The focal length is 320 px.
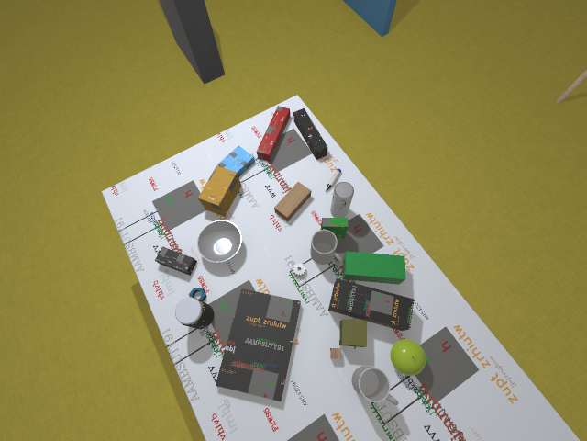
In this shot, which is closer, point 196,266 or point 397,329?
point 397,329

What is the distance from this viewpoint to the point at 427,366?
0.793 m

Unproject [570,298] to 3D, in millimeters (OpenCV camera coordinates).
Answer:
(1233, 346, 1425)

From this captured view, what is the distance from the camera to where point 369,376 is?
0.785 metres

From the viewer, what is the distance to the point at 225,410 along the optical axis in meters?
0.769

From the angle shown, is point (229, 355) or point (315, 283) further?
point (315, 283)

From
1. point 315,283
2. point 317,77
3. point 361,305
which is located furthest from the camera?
point 317,77

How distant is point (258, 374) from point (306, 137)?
0.702 meters

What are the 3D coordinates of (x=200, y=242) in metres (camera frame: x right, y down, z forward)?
(-0.262, 0.061, 0.899)

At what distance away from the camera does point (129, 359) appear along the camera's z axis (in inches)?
54.30

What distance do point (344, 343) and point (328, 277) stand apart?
0.183m

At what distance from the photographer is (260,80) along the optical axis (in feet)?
6.518

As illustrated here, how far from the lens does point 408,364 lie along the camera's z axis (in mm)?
732

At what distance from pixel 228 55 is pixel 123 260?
142.8 centimetres

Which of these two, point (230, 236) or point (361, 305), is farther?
point (230, 236)

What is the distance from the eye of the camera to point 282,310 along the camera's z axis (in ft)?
2.731

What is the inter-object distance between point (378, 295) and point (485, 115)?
1.577 m

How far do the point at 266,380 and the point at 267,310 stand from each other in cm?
16.3

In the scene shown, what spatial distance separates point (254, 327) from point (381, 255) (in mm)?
377

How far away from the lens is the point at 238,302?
2.769 feet

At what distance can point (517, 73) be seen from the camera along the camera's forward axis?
1.949 meters

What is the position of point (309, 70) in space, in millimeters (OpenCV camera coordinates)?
(101, -942, 2008)

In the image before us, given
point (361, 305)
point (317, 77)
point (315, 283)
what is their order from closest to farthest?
1. point (361, 305)
2. point (315, 283)
3. point (317, 77)
